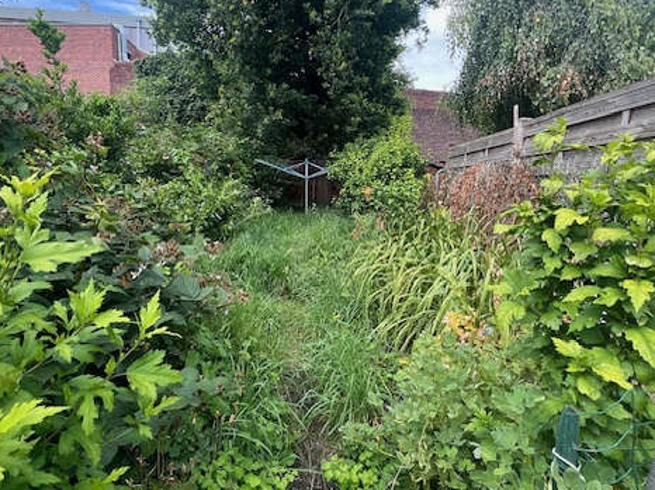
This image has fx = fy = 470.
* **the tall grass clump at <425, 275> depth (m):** 3.12
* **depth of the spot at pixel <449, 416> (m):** 1.82
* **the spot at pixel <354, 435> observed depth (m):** 1.95
